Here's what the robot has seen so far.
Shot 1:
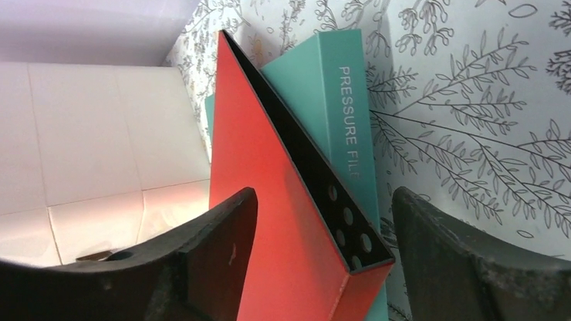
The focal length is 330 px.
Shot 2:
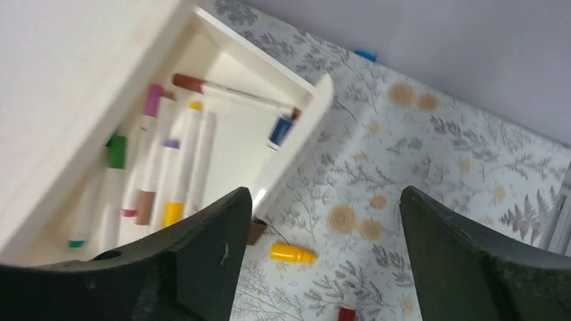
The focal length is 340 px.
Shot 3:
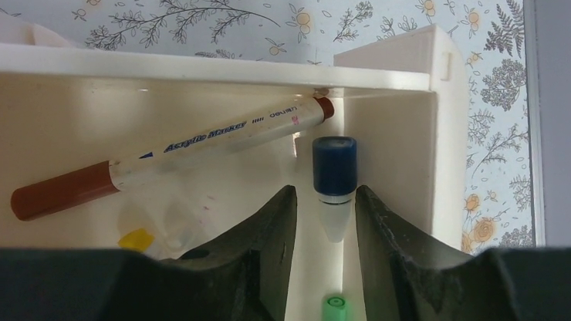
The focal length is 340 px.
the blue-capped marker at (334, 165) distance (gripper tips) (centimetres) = 2
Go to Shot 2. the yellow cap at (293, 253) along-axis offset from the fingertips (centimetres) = 9
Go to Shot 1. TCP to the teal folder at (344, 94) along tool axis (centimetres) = 4
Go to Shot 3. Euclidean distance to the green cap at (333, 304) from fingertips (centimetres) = 6
